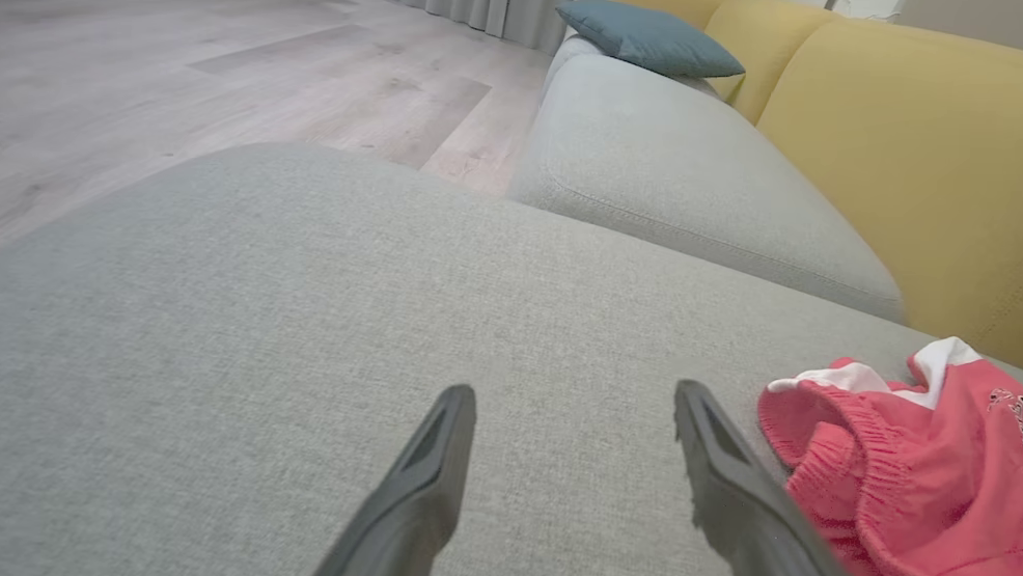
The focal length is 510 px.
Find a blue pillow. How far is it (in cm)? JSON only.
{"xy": [651, 36], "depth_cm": 150.0}
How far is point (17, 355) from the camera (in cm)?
18.3
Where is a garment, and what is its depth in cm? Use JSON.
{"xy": [944, 520], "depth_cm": 20.1}
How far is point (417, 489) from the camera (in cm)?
7.8
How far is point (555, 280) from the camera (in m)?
0.326
